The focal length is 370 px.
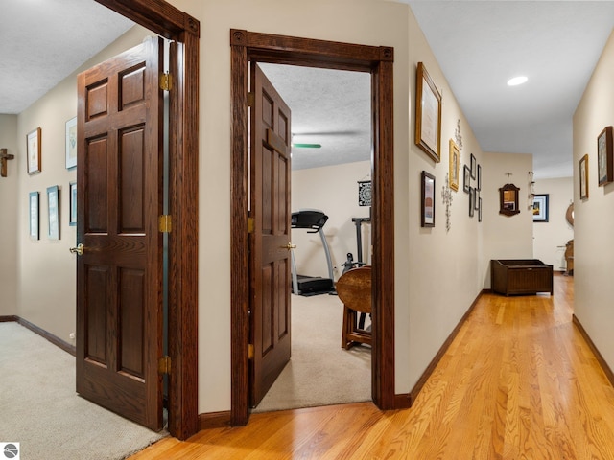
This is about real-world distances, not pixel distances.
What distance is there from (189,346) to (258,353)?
18.2 inches

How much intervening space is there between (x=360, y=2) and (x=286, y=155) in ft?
3.64

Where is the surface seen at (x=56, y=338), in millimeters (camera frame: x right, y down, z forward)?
(-2208, 958, 3229)

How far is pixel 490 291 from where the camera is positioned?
621 cm

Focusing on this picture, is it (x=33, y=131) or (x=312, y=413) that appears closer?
(x=312, y=413)

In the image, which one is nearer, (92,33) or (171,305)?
(171,305)

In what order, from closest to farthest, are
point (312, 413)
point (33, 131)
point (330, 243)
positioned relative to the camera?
point (312, 413) < point (33, 131) < point (330, 243)

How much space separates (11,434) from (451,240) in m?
3.38

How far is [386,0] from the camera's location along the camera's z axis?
2.09 m

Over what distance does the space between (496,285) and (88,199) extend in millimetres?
6047

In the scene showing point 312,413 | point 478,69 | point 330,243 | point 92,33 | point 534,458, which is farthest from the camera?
point 330,243

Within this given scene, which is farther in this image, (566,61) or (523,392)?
(566,61)

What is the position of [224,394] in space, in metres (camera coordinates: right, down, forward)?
(-0.42, 0.85, 1.89)

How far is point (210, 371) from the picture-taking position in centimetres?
186

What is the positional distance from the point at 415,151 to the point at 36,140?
3.53 m

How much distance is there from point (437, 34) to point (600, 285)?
91.1 inches

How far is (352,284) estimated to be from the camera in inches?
117

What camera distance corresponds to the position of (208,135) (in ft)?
6.03

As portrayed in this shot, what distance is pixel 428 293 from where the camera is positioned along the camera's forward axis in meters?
2.58

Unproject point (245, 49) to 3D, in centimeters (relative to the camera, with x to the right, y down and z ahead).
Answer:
(-32, -93, 189)

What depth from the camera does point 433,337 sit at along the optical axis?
2.71m

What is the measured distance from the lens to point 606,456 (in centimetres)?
165

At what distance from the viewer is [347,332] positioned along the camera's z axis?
3.14m
